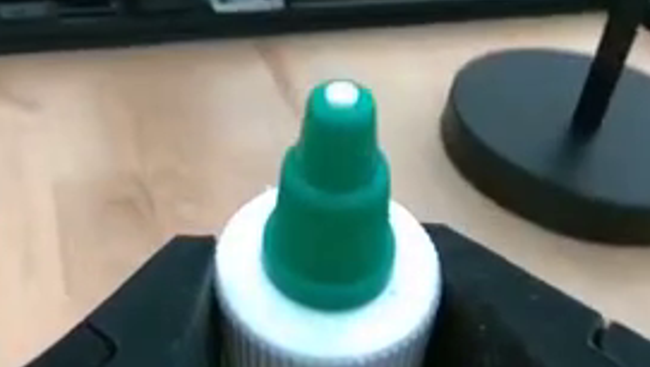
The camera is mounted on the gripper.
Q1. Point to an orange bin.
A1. The camera can't see the orange bin from here.

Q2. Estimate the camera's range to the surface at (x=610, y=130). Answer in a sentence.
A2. The surface at (x=610, y=130) sits about 436 millimetres away.

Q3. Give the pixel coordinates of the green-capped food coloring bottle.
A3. (x=327, y=315)

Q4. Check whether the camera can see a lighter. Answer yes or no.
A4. no

